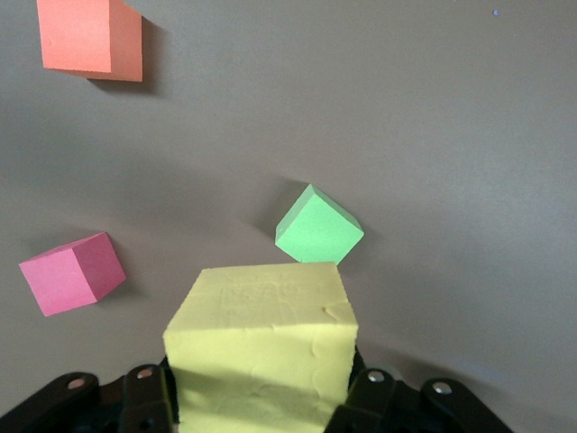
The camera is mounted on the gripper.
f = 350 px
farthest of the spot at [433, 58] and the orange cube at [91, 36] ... the spot at [433, 58]
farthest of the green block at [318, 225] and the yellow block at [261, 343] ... the green block
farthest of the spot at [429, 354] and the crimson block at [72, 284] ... the spot at [429, 354]
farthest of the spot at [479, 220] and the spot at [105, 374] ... the spot at [105, 374]
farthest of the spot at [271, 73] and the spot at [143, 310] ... the spot at [143, 310]
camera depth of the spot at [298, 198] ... 0.37 m
